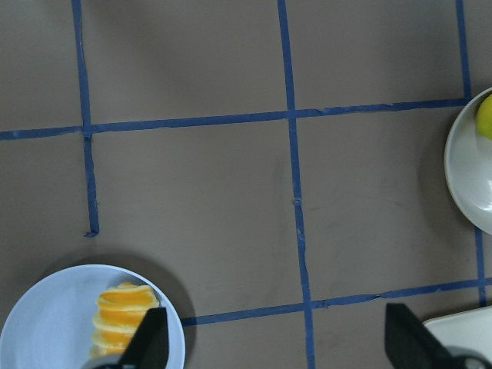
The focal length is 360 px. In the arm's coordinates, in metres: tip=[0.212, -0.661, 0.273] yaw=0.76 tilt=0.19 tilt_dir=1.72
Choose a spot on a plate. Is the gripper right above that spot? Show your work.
Plate: pixel (48, 328)
Spot straight below the gripper: (233, 243)
Gap right in the picture ≈ -0.216 m
Gap up in the picture ≈ -0.090 m
Picture right, in the arm's axes = (cos(yaw), sin(yaw)) = (cos(0.76), sin(0.76)) = (0.725, 0.689)
Picture up, in the arm's axes = (-sin(yaw), cos(yaw)) = (-0.689, 0.725)
Move = gap right × picture right + gap up × picture up = -0.216 × (0.725, 0.689) + (-0.090) × (-0.689, 0.725) = (-0.095, -0.214) m
Goal = tip + move = (0.212, -0.661) + (-0.095, -0.214) = (0.117, -0.875) m
Length of the move = √((-0.095)² + (-0.214)²) = 0.234 m
Lined up (within 0.02 m)? 0.234 ≥ 0.02, so no
